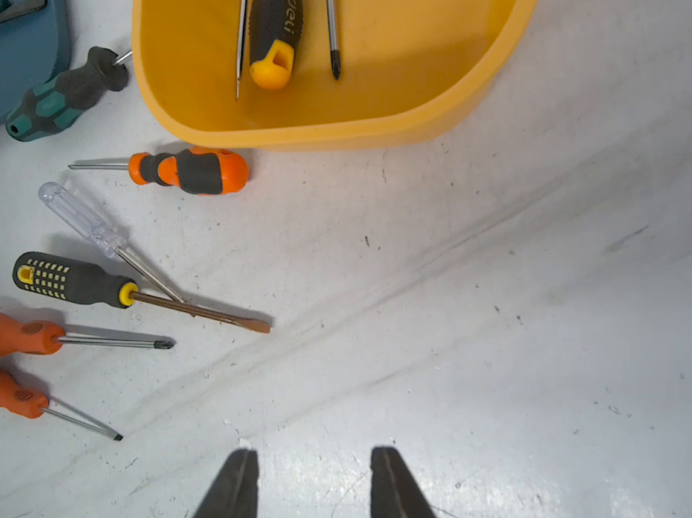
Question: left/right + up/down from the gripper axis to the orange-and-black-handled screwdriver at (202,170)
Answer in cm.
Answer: 6.1 cm left; 2.2 cm up

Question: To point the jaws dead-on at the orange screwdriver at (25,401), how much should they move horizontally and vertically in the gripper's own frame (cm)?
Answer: 20.5 cm left; 13.6 cm down

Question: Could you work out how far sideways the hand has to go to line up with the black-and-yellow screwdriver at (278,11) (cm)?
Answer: 1.8 cm left

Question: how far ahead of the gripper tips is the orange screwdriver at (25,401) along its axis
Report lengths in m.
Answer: 0.145 m

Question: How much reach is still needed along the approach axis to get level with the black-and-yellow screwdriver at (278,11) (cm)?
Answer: 16.2 cm

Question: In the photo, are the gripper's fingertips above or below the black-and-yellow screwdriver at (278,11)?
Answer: below

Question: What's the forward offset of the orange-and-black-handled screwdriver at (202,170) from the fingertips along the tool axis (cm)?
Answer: 14.7 cm

